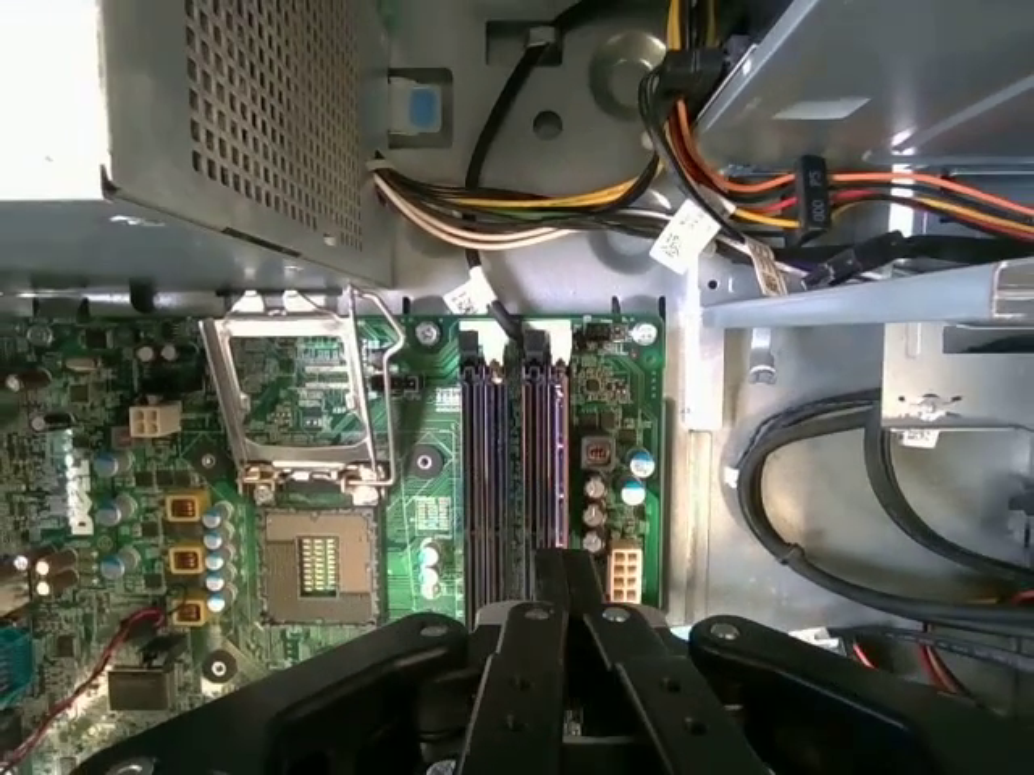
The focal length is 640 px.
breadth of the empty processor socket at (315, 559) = 3.8 cm
